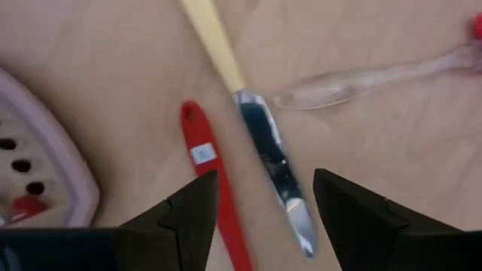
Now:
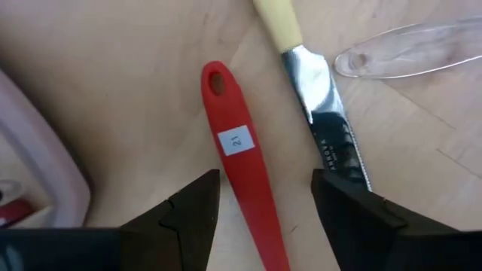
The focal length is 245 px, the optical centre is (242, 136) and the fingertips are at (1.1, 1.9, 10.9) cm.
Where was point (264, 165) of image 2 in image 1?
[224, 170]
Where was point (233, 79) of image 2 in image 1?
[201, 111]
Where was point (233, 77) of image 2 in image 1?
[201, 110]
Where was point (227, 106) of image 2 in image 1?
[197, 129]
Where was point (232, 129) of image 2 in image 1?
[200, 145]
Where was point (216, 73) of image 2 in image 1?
[189, 108]
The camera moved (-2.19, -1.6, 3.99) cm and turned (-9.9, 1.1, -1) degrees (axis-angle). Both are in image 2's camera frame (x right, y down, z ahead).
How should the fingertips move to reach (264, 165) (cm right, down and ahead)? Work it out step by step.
In image 1: (224, 170)
Lens distortion: small
Without the rotation = (224, 170) rotated by (9.9, -1.1, 1) degrees = (219, 127)
Shift in x = 219 - 264 = -45 px
Pixels from centre = 219 - 242 = -23 px
Depth = (focal length · move right - pixels from centre · move ahead) / shift = (245 · (-2.19) - (-23) · 3.99) / (-45) = (-536.55 - (-91.77)) / (-45) = -444.78 / (-45) = 9.9 cm
Right of the camera = (x - centre x) · depth / focal length = (264 - 242) · 9.9 / 245 = 0.9 cm
Down from the camera = (y - centre y) · depth / focal length = (165 - 136) · 9.9 / 245 = 1.2 cm
From the fingertips = (right, down, depth) - fingertips = (0.9, 1.2, 9.9) - (1.1, 1.9, 10.9) = (-0.2, -0.7, -1.0) cm
Between the fingers? maybe
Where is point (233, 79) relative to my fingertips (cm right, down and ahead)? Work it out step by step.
In image 1: (201, 111)
Lens distortion: small
Without the rotation = (201, 111) rotated by (9.9, -1.1, 1) degrees = (196, 66)
Shift in x = 196 - 233 = -37 px
Pixels from centre = 196 - 242 = -46 px
Depth = (focal length · move right - pixels from centre · move ahead) / shift = (245 · (-2.19) - (-46) · 3.99) / (-37) = (-536.55 - (-183.54)) / (-37) = -353.01 / (-37) = 9.5 cm
Right of the camera = (x - centre x) · depth / focal length = (233 - 242) · 9.5 / 245 = -0.3 cm
Down from the camera = (y - centre y) · depth / focal length = (79 - 136) · 9.5 / 245 = -2.2 cm
From the fingertips = (right, down, depth) - fingertips = (-0.3, -2.2, 9.5) - (1.1, 1.9, 10.9) = (-1.4, -4.1, -1.4) cm
Between the fingers? no
